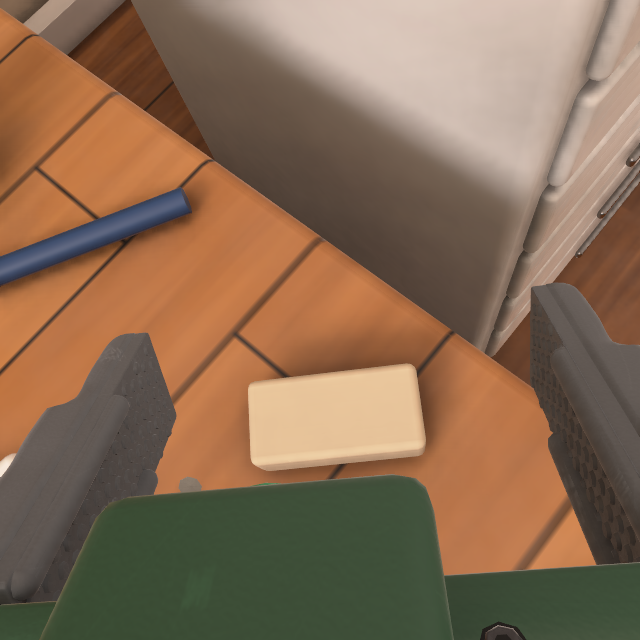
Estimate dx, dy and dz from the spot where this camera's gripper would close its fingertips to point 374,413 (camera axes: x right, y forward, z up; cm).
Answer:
(1.9, 11.7, -3.3)

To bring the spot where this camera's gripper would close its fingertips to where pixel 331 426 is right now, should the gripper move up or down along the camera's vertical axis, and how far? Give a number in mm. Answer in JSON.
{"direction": "down", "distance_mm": 39}

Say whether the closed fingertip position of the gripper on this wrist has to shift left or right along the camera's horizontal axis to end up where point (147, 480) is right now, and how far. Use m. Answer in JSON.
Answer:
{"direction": "left", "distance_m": 0.045}

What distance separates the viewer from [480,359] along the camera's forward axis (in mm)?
305

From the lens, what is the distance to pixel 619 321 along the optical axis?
107.8cm

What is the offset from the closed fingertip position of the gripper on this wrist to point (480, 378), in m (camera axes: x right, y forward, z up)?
(0.074, 0.143, -0.020)

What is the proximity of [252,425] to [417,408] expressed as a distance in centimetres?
7.6

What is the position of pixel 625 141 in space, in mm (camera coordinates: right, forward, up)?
(317, 633, 185)

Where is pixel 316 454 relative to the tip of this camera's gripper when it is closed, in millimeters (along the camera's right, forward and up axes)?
(-7, 115, -51)

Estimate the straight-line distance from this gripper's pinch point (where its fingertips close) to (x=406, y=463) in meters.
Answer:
0.15

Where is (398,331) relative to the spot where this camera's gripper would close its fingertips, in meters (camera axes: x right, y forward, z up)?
(0.035, 0.157, 0.003)

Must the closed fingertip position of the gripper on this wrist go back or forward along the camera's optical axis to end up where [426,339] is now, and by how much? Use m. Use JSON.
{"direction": "forward", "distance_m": 0.154}

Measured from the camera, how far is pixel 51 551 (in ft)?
0.33

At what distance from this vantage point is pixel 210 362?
1.066ft

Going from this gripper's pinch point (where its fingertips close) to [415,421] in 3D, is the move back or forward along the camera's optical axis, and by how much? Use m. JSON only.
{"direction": "forward", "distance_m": 0.113}

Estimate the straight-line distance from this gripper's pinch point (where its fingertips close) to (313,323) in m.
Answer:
0.17

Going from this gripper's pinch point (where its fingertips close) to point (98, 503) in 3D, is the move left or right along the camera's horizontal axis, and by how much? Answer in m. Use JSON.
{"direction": "left", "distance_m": 0.049}

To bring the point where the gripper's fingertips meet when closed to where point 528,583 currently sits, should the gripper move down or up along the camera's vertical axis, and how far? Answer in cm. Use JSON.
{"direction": "down", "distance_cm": 2.0}

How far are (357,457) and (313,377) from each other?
0.04 meters

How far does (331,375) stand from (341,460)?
3.9 cm
